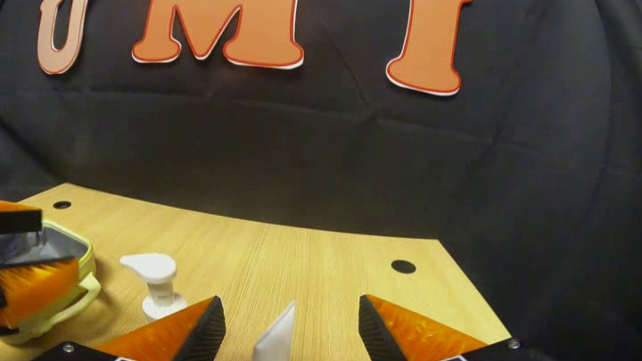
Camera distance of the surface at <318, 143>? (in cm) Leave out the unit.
53.6

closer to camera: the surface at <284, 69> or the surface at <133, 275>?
surface at <133, 275>

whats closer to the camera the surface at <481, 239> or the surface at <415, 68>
surface at <415, 68>

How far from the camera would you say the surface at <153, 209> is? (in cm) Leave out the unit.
59.4

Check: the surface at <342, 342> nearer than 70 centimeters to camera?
Yes.

